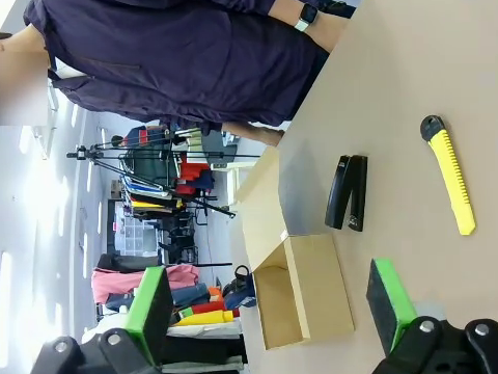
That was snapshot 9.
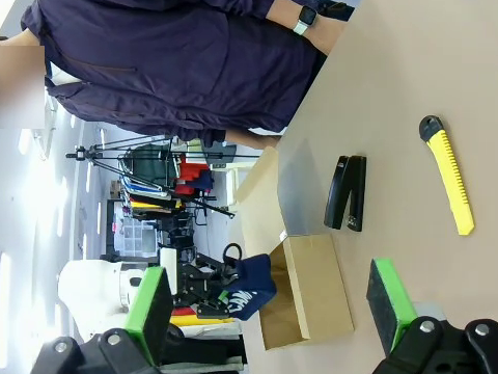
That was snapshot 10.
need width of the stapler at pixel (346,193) 56 mm.
